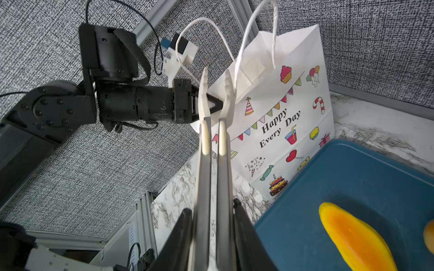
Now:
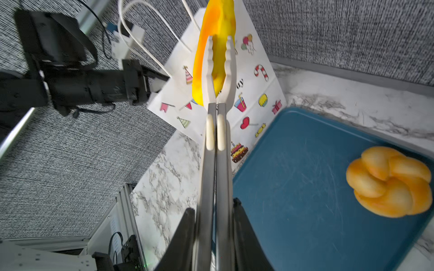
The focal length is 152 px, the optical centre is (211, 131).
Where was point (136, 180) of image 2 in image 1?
[157, 189]
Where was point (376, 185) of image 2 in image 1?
out of view
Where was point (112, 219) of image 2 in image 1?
[131, 227]
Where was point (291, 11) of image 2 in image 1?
[347, 37]
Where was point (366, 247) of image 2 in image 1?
out of view
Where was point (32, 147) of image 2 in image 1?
[73, 147]
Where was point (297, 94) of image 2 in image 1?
[348, 125]
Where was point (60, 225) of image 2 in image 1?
[83, 224]
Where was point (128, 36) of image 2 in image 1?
[182, 53]
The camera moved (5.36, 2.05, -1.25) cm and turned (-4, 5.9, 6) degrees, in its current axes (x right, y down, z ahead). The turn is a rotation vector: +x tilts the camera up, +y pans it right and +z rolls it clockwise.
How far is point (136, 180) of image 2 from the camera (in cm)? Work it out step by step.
Same point in image 1: (157, 189)
Lens distortion: small
Corrected for the turn = (157, 189) rotated by (4, -5.9, -6) degrees = (146, 185)
Parallax in x = 146 − 136 = 10 px
Pixels from centre = 146 − 211 = -65 px
Depth = (focal length × move right − pixels from centre × move ahead) ÷ parallax = (152 × 5.36 − (-65) × (-1.25)) ÷ 10 = (814.72 − 81.25) ÷ 10 = 733.47 ÷ 10 = 73.3 cm
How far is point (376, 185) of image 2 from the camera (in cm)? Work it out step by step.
Same point in image 1: out of view, so can't triangulate
Depth ≈ 23.3 cm
